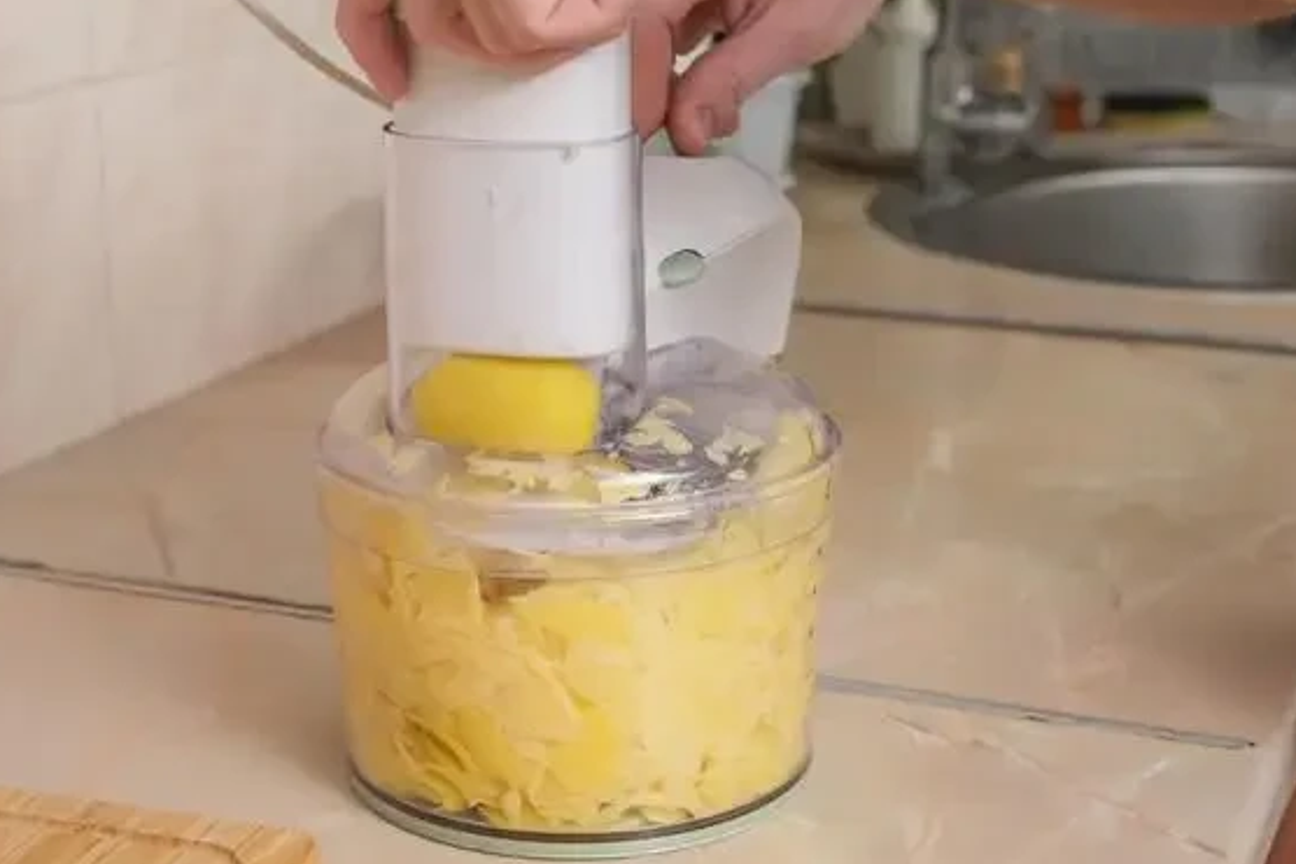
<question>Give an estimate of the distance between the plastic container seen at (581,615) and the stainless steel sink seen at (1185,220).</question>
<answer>I'd say 1.30 m.</answer>
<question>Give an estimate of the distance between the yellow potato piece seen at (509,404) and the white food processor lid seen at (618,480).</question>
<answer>I'd say 0.05 m.</answer>
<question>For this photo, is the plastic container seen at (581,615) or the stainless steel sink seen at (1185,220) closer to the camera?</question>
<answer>Going with the plastic container.</answer>
